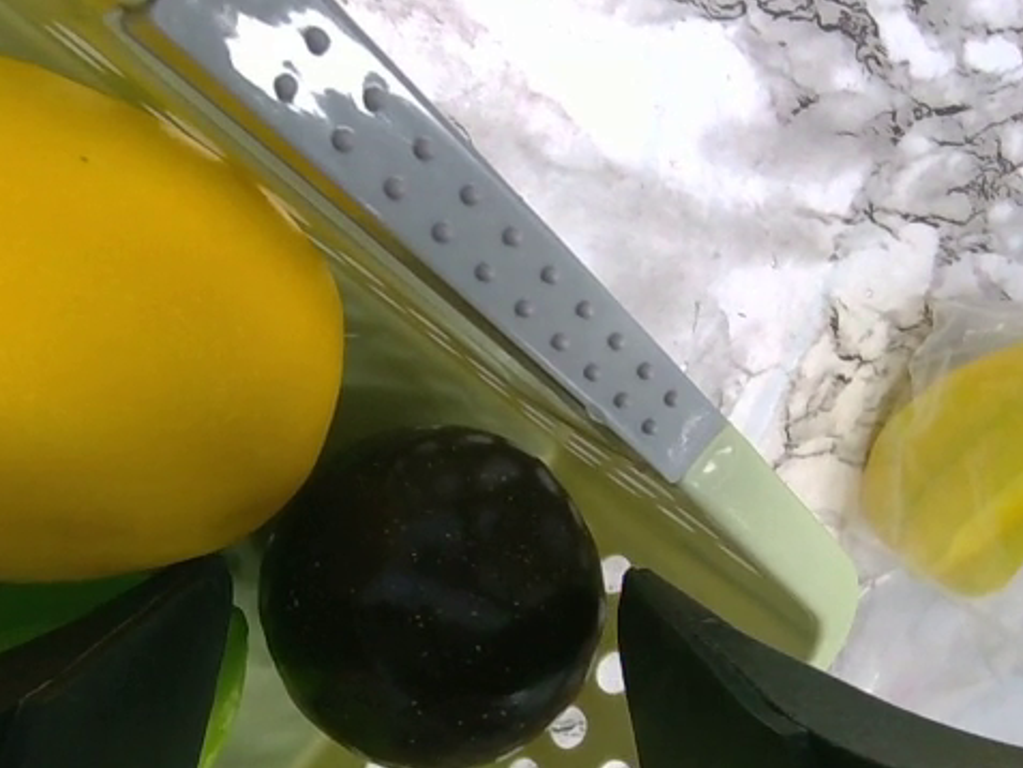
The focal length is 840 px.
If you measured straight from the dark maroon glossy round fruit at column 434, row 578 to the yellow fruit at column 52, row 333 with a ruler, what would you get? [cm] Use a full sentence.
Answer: Going straight from the dark maroon glossy round fruit at column 434, row 578 to the yellow fruit at column 52, row 333 covers 6.4 cm.
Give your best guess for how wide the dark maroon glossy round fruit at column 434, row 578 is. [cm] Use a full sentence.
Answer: The real width of the dark maroon glossy round fruit at column 434, row 578 is roughly 5.6 cm.
